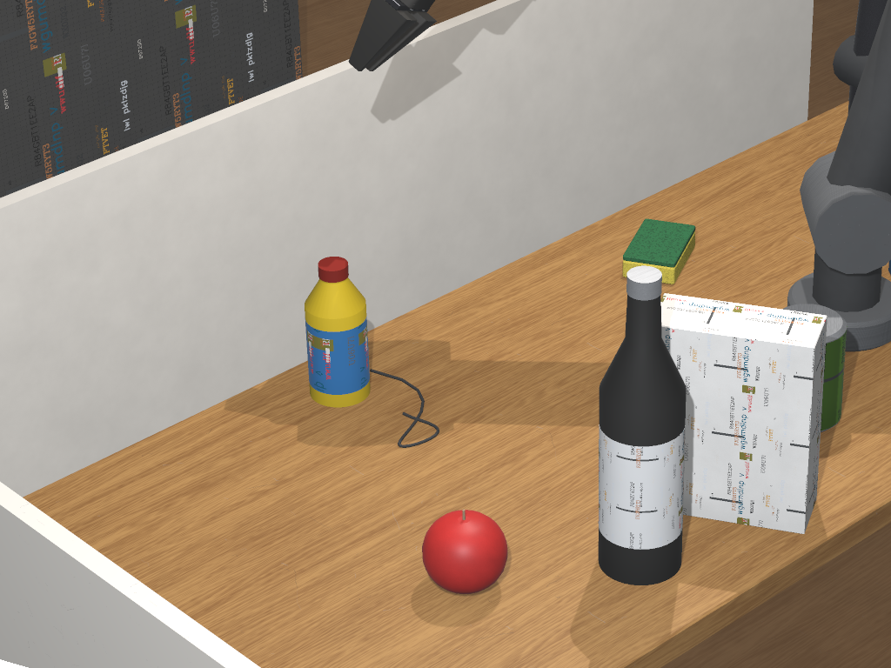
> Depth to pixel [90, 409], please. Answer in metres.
Around 2.86 m
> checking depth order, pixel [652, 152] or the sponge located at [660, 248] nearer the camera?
The sponge located at [660, 248]
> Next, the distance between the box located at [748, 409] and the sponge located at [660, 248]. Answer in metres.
Around 0.50 m
